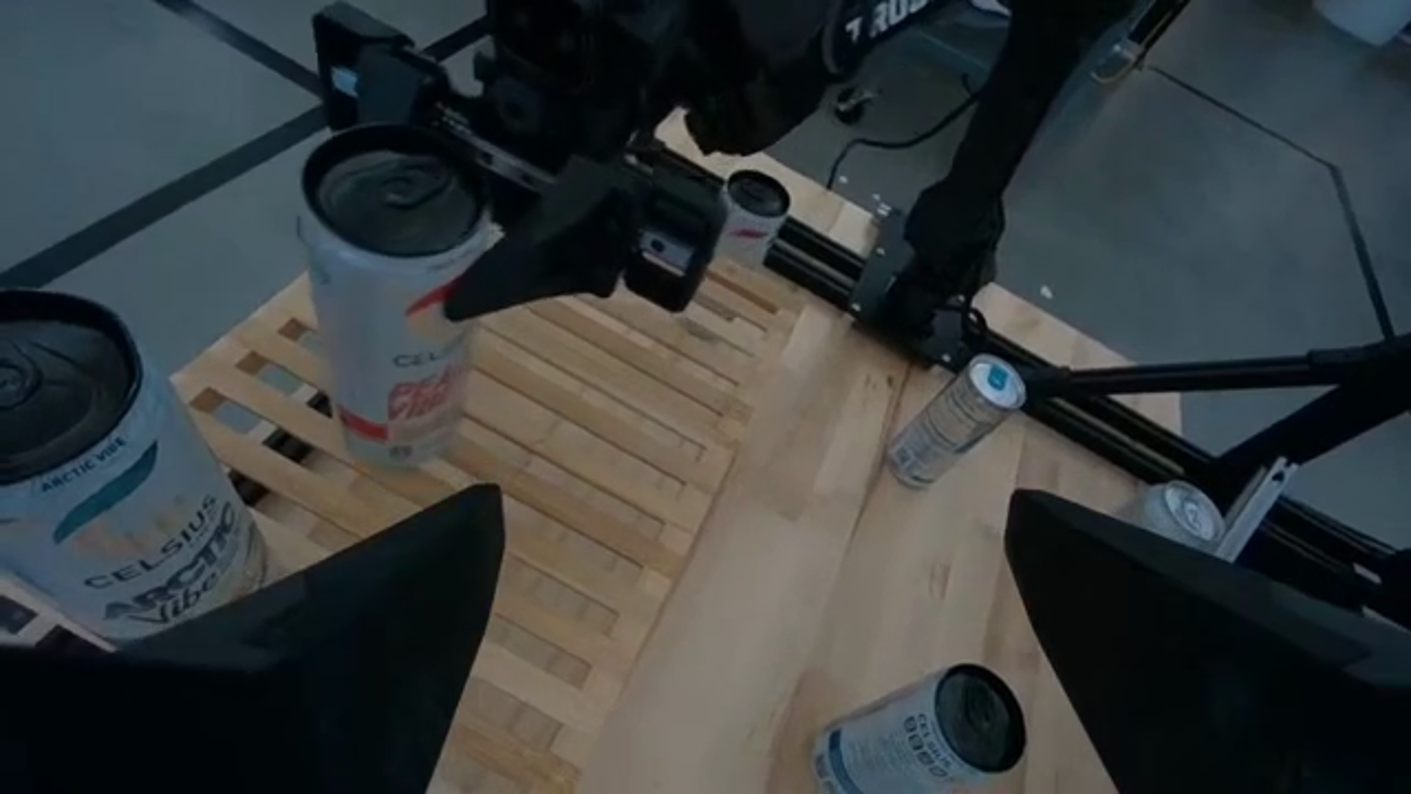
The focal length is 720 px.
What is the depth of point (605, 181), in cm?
26.4
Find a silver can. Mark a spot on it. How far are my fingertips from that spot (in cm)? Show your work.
Where the fingertips would meet: at (776, 529), depth ≈ 11.0 cm
Silver can: at (977, 400), depth ≈ 56.7 cm
Forward = object depth − fingertip depth = 56.7 − 11.0 = 45.7 cm
Right of the fingertips ≈ 20.3 cm
Down from the fingertips ≈ -2.2 cm
Distance = √(forward² + right² + down²) = √(45.7² + 20.3² + (-2.2)²) = 50.1 cm
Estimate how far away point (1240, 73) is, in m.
4.614
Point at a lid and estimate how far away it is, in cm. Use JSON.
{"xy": [71, 373], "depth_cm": 16.6}
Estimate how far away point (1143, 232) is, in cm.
295.7
